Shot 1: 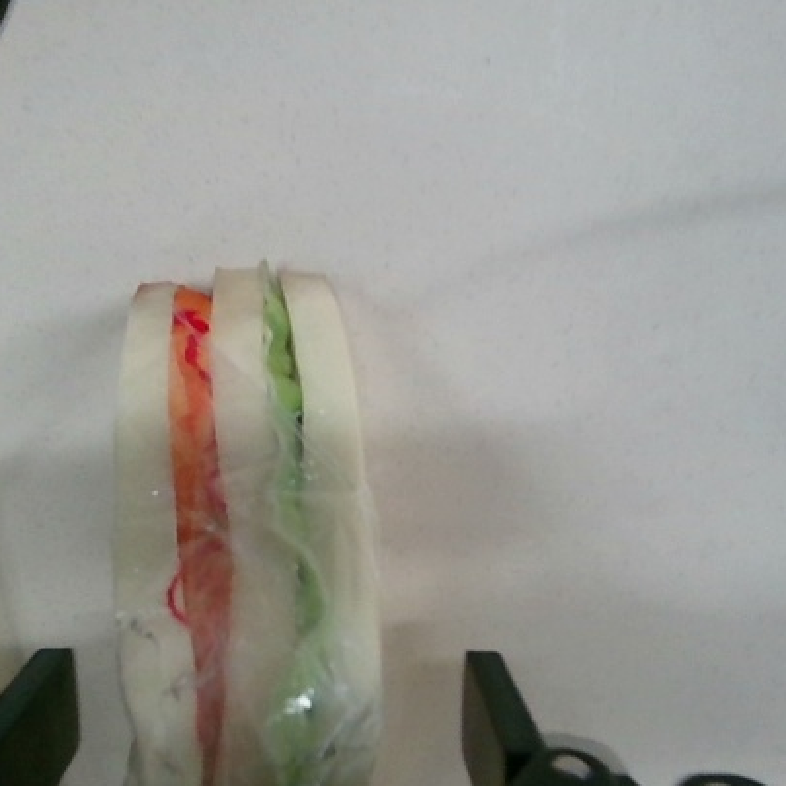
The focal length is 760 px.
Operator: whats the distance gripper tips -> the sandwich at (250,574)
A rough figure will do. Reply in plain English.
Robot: Estimated at 3 centimetres.
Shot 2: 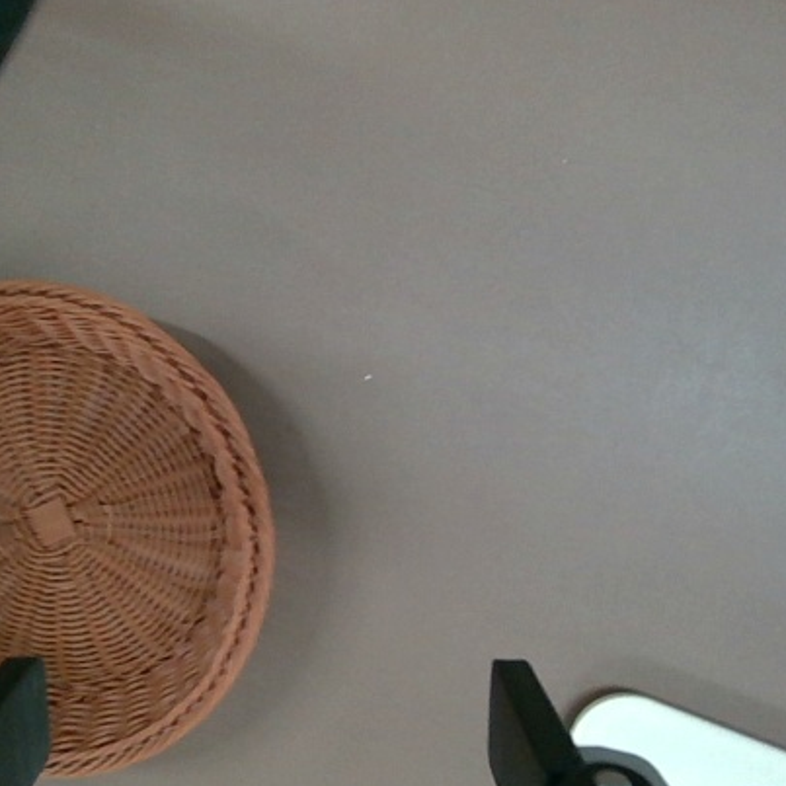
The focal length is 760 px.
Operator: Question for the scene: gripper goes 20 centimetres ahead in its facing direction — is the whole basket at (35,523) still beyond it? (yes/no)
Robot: yes
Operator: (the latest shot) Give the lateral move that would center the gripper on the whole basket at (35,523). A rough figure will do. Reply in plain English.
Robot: It comes to 17 centimetres to the left.
